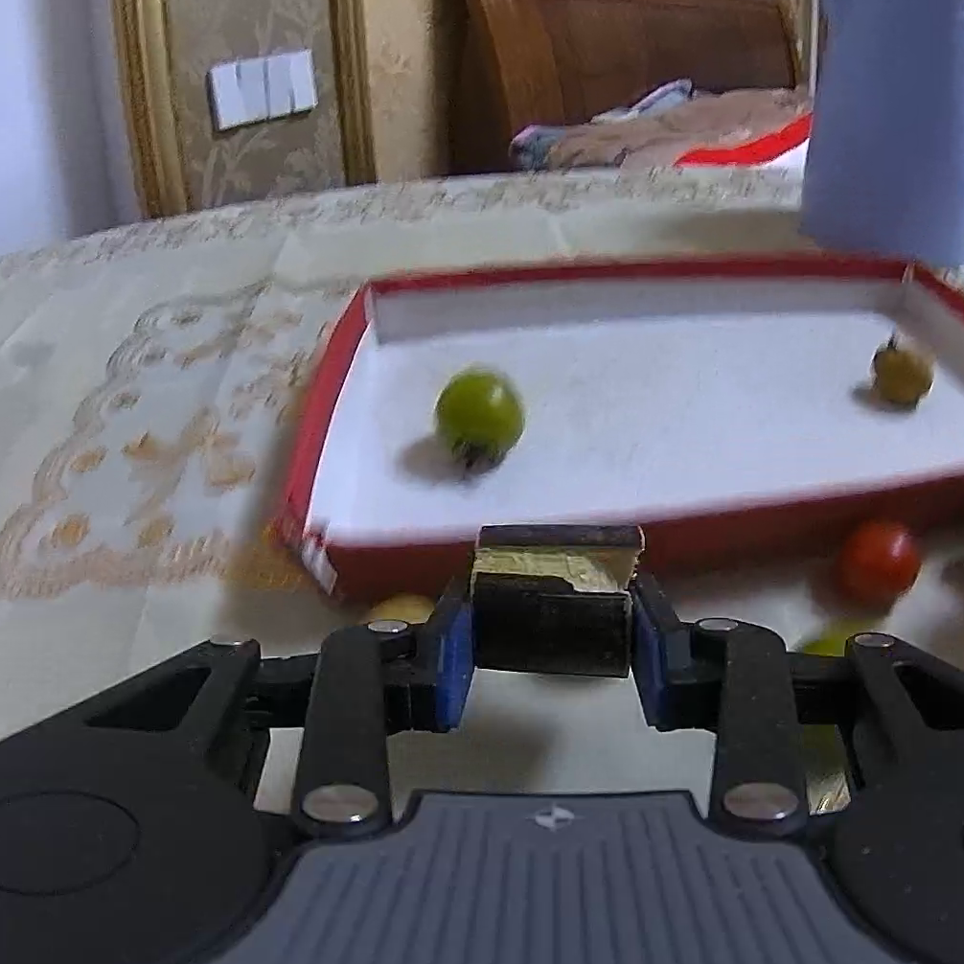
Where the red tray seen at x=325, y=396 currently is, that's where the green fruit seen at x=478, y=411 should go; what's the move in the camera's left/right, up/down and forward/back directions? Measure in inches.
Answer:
Left 2.5 inches, up 0.2 inches, forward 0.4 inches
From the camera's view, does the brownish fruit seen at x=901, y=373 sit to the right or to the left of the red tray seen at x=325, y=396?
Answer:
Right
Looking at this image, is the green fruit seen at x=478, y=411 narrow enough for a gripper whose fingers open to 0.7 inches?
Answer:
Nope
